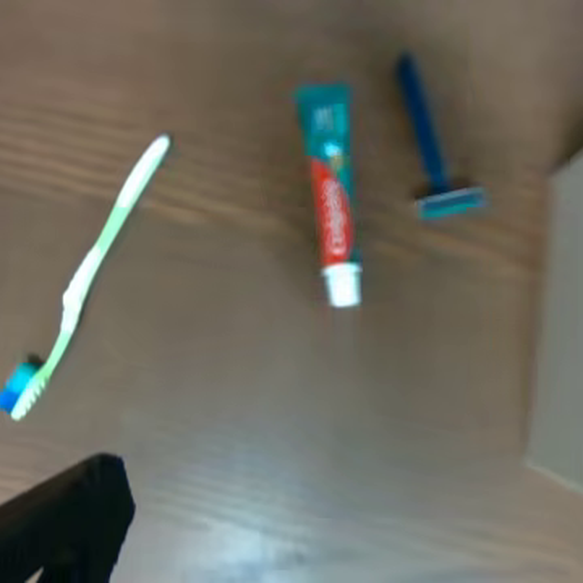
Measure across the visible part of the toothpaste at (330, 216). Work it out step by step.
Physical size ≈ 14.5 cm
Edge pixels: (322, 86), (336, 306)
Size in the image = √((336 - 322)² + (306 - 86)²) = 220 px
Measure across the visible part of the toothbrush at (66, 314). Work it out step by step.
Physical size ≈ 18.8 cm
Edge pixels: (8, 414), (169, 142)
Size in the image = √((169 - 8)² + (414 - 142)²) = 316 px
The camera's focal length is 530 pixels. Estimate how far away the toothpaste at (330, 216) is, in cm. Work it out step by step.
Distance = focal length × physical size / size in the image = 530 × 14.5 / 220 = 34.9 cm
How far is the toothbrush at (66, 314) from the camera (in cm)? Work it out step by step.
Distance = focal length × physical size / size in the image = 530 × 18.8 / 316 = 31.5 cm
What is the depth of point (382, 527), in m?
0.32
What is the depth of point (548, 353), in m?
0.32
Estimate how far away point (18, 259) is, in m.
0.32
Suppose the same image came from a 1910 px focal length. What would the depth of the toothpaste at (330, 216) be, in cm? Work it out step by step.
Distance = focal length × physical size / size in the image = 1910 × 14.5 / 220 = 125.9 cm
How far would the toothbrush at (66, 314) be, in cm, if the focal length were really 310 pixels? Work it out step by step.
Distance = focal length × physical size / size in the image = 310 × 18.8 / 316 = 18.4 cm
